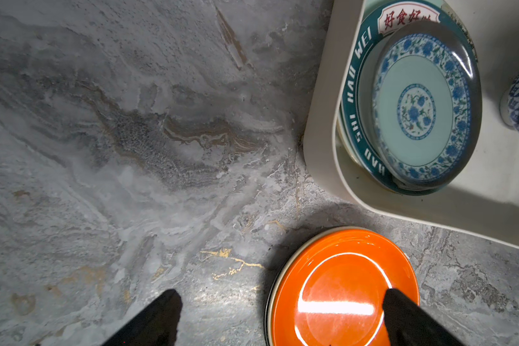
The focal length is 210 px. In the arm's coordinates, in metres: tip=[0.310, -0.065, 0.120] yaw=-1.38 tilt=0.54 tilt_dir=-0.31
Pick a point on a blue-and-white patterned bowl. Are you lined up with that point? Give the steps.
Blue-and-white patterned bowl: pixel (427, 93)
Spot straight below the gripper: (248, 238)
Offset right in the image ≈ 0.188 m
Offset up in the image ≈ 0.138 m
Image right, in the arm's axes = (cos(yaw), sin(yaw)) = (cos(-1.38), sin(-1.38)) = (0.190, -0.982)
Image up, in the arm's axes = (-sin(yaw), cos(yaw)) = (0.982, 0.190)
Move = offset right · image right + offset up · image up = 0.188 · (0.190, -0.982) + 0.138 · (0.982, 0.190) = (0.171, -0.158) m
New position = tip + move = (0.310, -0.065) + (0.171, -0.158) = (0.481, -0.223) m
Length of the move = √(0.171² + (-0.158)²) = 0.233 m
Lined up (within 0.02 m)? 0.233 ≥ 0.02, so no
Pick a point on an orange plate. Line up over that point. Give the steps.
Orange plate: pixel (327, 334)
Spot straight below the gripper: (248, 238)
Offset right in the image ≈ 0.077 m
Offset up in the image ≈ -0.092 m
Image right, in the arm's axes = (cos(yaw), sin(yaw)) = (cos(-1.38), sin(-1.38)) = (0.190, -0.982)
Image up, in the arm's axes = (-sin(yaw), cos(yaw)) = (0.982, 0.190)
Move = offset right · image right + offset up · image up = 0.077 · (0.190, -0.982) + (-0.092) · (0.982, 0.190) = (-0.076, -0.093) m
New position = tip + move = (0.310, -0.065) + (-0.076, -0.093) = (0.234, -0.158) m
Length of the move = √((-0.076)² + (-0.093)²) = 0.120 m
Lined up before the move (within 0.02 m)? 0.120 ≥ 0.02, so no
